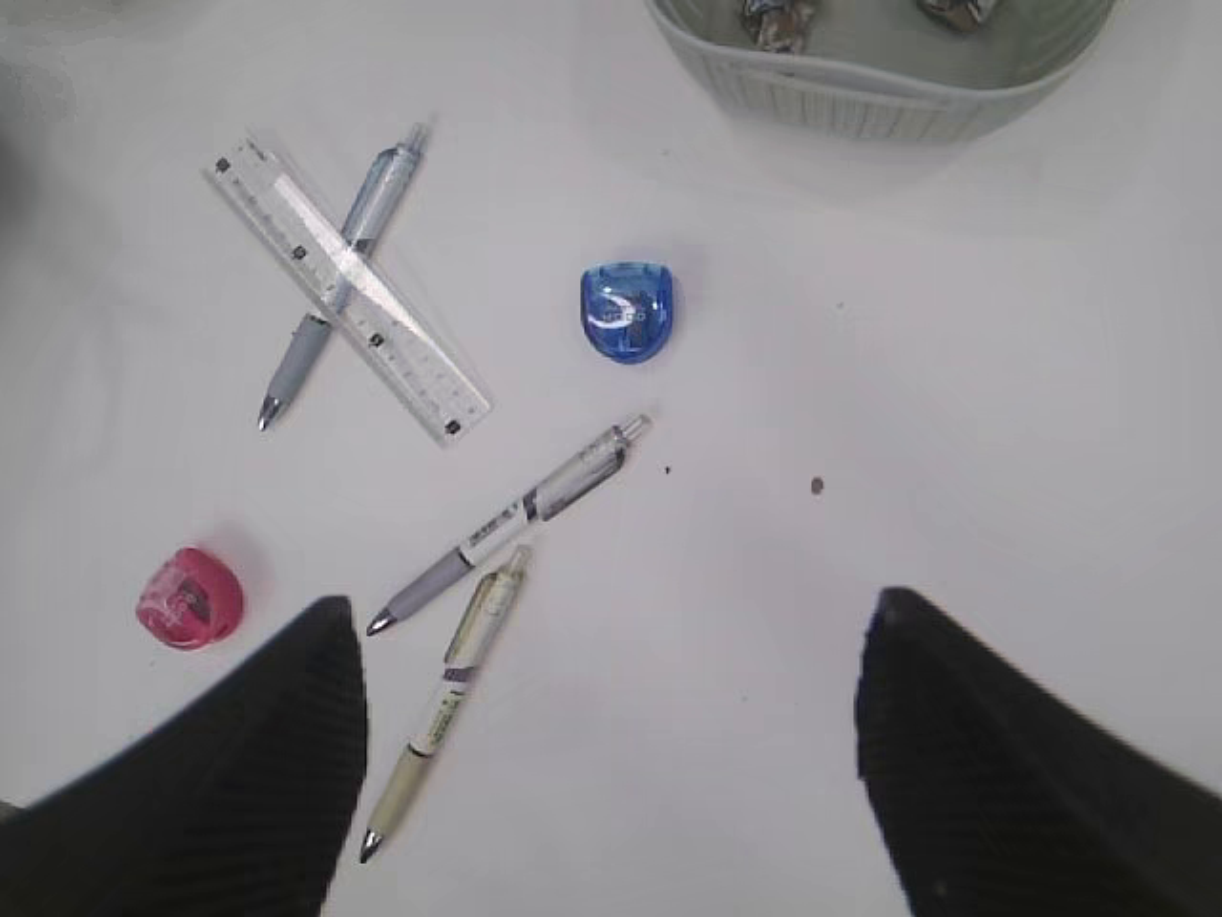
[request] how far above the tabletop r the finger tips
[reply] Approximately 10.4 inches
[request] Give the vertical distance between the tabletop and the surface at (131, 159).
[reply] Approximately 0.0 inches
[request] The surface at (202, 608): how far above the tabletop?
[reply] Approximately 0.7 inches
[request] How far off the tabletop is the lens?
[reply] Approximately 15.1 inches
